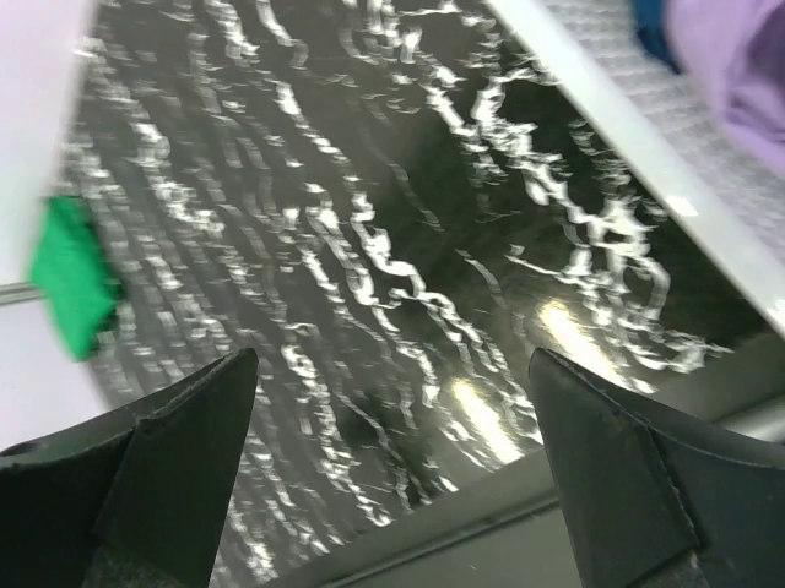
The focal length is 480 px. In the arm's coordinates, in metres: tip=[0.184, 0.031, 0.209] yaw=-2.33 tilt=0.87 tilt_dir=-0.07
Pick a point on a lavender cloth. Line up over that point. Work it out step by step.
Lavender cloth: pixel (726, 42)
Going straight down, the gripper lands at: (584, 269)
Error right in the picture ≈ 0.067 m
Error up in the picture ≈ 0.105 m
Picture right, in the arm's axes = (cos(yaw), sin(yaw)) = (cos(-2.33), sin(-2.33)) = (-0.688, -0.725)
Picture up, in the arm's axes = (-sin(yaw), cos(yaw)) = (0.725, -0.688)
Move = error right * picture right + error up * picture up = 0.067 * (-0.688, -0.725) + 0.105 * (0.725, -0.688) = (0.030, -0.121) m
Goal = tip + move = (0.184, 0.031) + (0.030, -0.121) = (0.214, -0.090) m
Length of the move = sqrt(0.030^2 + (-0.121)^2) = 0.125 m
Lined up before the move (within 0.02 m)? 0.125 >= 0.02, so no
